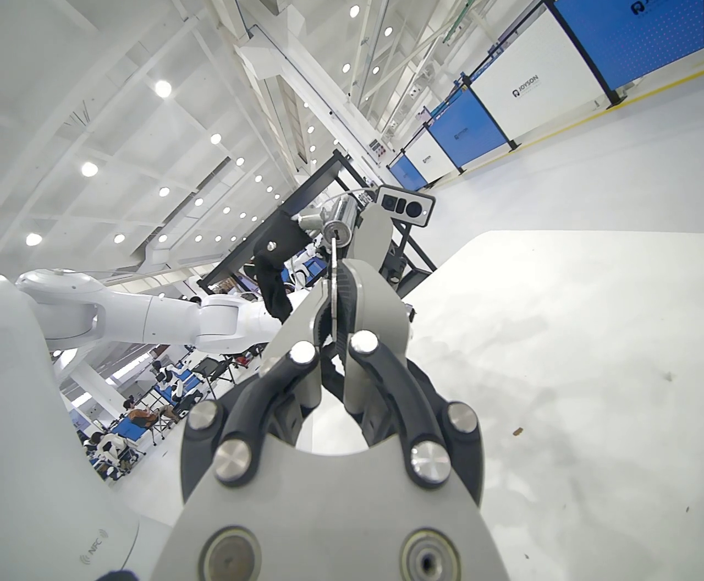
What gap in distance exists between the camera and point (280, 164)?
256.11 inches

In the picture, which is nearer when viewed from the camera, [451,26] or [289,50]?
[289,50]

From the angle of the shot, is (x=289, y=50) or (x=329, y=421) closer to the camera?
(x=329, y=421)

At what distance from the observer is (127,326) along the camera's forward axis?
43.1cm

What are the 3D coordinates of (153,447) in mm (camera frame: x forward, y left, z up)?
(4244, 3220, -2946)

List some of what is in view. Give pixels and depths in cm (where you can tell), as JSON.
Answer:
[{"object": "silver lock cylinder", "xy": [339, 217], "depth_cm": 17.6}, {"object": "key", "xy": [333, 258]}]

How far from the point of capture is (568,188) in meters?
1.785

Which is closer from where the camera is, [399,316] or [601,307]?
[399,316]

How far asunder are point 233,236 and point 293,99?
3.380 metres

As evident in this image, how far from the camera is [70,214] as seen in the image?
3.539 metres

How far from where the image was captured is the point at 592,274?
0.327 meters

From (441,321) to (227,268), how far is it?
0.920m

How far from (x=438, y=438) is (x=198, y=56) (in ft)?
15.259

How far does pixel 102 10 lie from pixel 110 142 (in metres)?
1.629

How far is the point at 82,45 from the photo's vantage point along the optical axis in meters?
2.136

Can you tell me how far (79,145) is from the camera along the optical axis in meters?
2.921

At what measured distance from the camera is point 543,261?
42.0 centimetres

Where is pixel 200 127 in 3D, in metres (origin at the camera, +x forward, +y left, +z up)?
(4.189, 2.306, 2.421)
